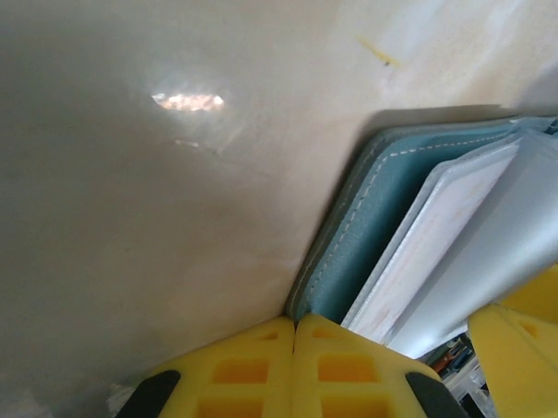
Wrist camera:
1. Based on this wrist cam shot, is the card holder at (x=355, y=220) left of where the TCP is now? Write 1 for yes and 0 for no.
0
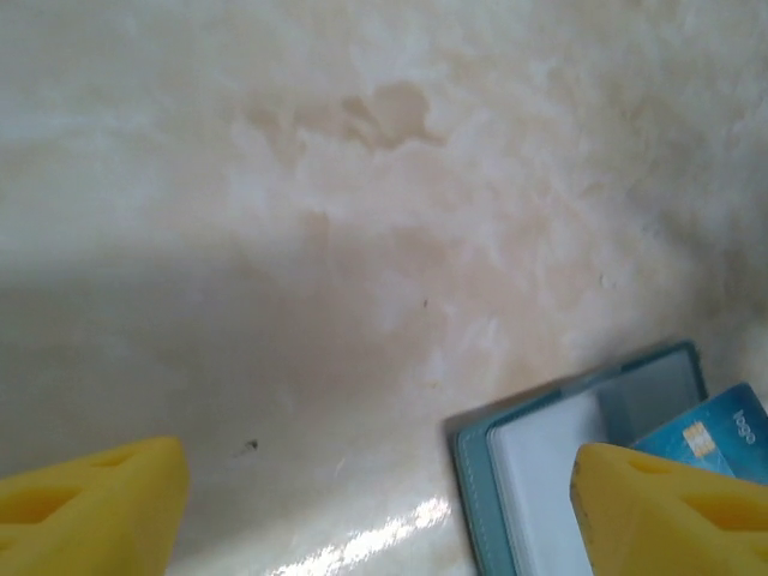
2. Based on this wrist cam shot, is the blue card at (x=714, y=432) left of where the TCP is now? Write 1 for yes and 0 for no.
0
